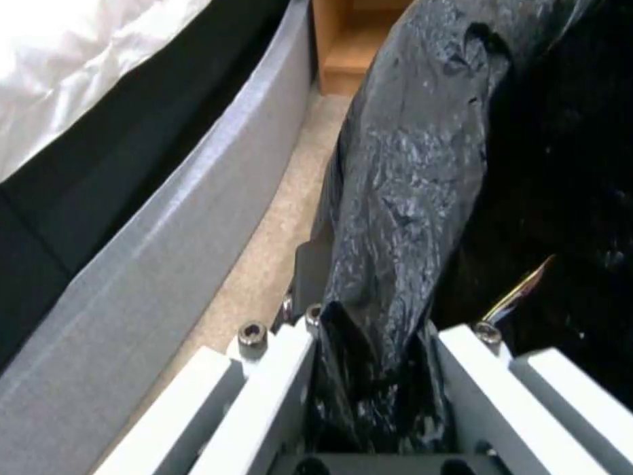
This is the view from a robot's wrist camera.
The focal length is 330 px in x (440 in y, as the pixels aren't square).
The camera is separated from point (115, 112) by 41 cm.
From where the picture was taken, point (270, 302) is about 59 cm away.
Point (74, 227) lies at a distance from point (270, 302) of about 30 cm.
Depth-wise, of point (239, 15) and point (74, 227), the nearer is point (74, 227).
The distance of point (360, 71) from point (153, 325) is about 67 cm.
